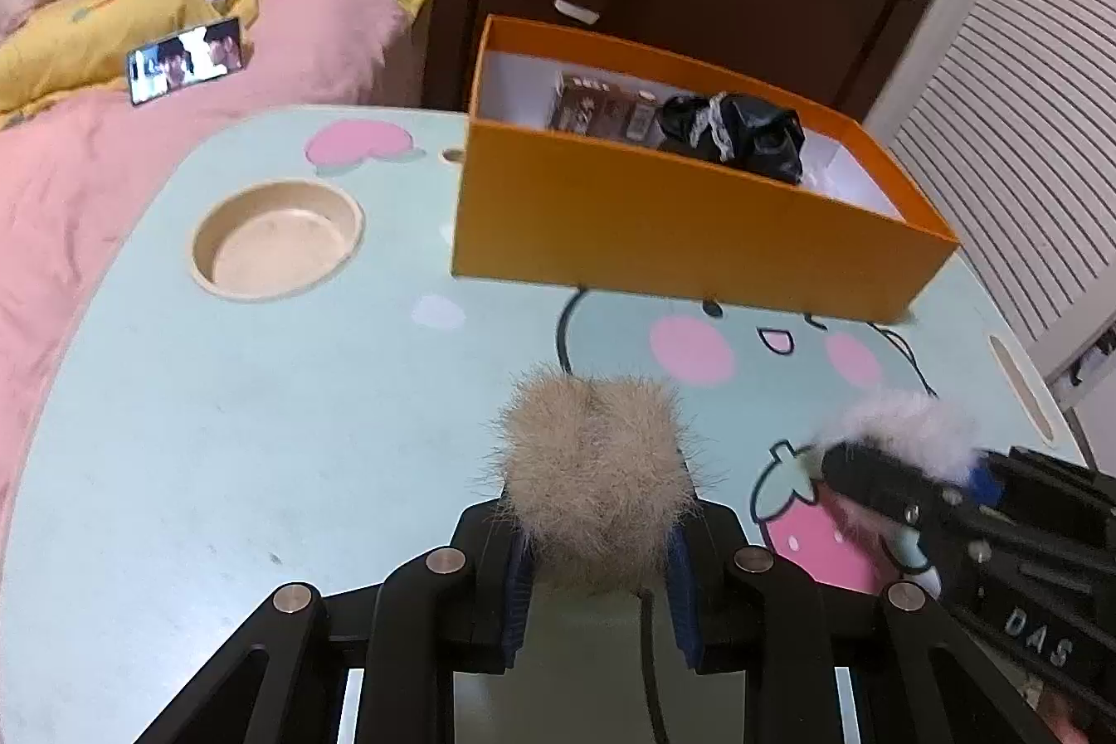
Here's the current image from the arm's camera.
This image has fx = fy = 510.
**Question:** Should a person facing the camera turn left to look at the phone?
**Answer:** no

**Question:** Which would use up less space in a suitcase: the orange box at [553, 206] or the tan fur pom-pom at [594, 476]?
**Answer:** the tan fur pom-pom

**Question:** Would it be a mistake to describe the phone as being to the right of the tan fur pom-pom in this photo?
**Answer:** yes

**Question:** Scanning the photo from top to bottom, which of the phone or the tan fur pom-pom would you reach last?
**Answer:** the tan fur pom-pom

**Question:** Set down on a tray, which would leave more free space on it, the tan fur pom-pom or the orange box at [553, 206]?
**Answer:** the tan fur pom-pom

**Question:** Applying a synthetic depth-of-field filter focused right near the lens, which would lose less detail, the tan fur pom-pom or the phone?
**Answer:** the tan fur pom-pom

